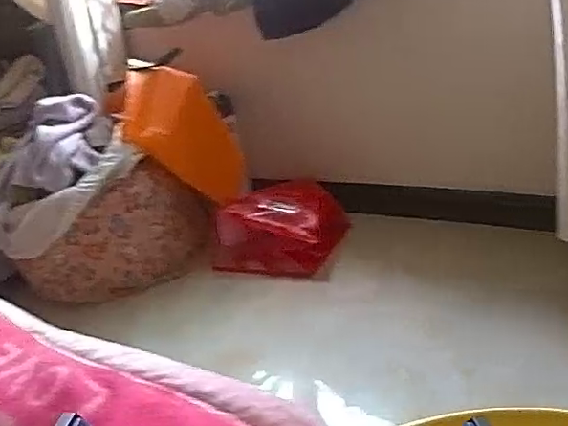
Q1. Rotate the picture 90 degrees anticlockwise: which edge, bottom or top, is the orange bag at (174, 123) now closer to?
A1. Bottom.

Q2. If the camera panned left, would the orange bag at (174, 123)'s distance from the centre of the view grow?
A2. No.

